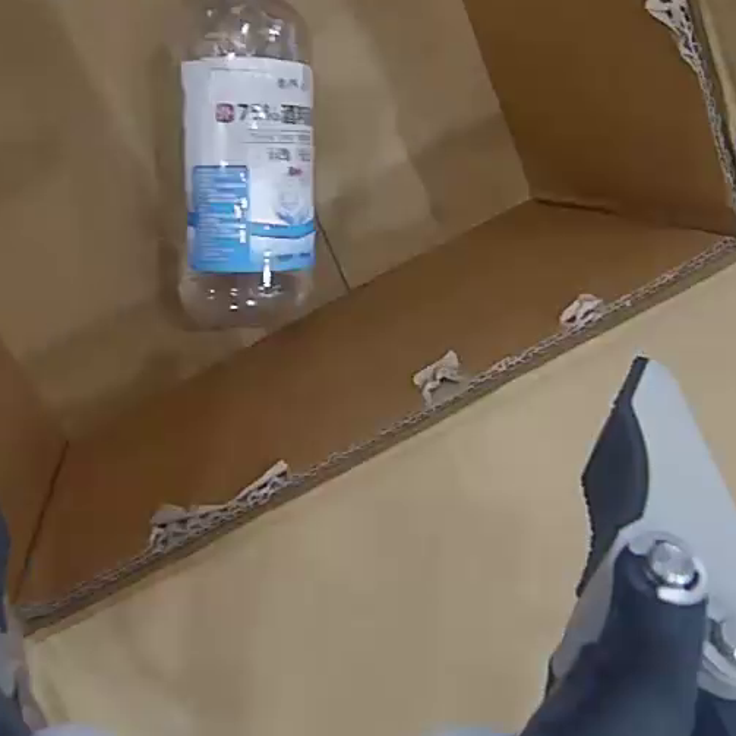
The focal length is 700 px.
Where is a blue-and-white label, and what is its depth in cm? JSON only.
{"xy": [249, 111], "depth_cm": 29.4}
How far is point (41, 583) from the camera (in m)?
0.242
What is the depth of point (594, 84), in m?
0.282
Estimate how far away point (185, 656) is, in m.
0.225
